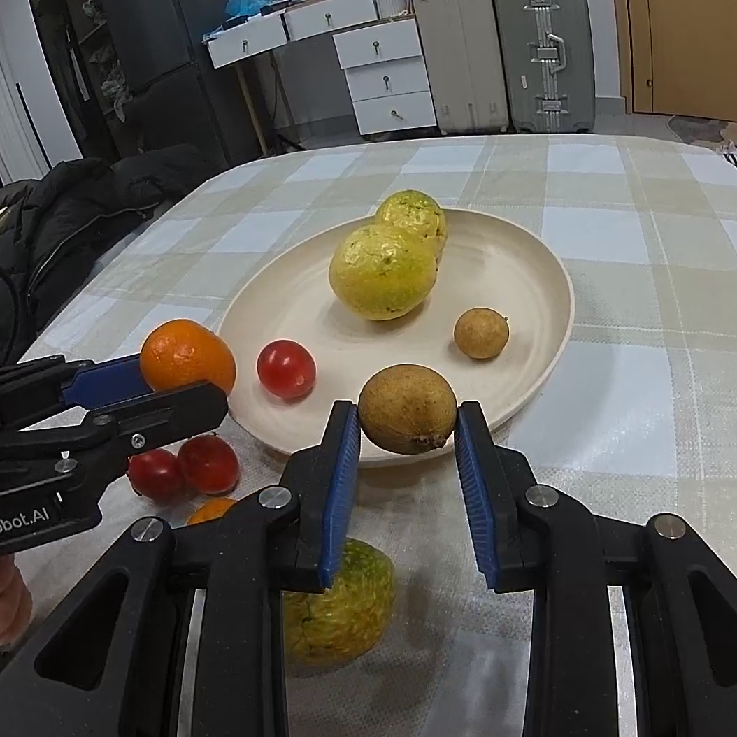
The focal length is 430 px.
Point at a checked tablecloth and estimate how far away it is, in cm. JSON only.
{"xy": [700, 387], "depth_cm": 17.1}
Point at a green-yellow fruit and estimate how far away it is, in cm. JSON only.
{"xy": [343, 600], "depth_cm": 10.3}
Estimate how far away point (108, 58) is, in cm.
177.5
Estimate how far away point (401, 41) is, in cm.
144.8
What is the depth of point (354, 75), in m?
1.590
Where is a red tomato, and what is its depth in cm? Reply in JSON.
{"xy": [285, 369], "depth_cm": 20.2}
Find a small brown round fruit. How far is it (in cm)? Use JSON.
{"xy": [408, 408], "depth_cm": 11.3}
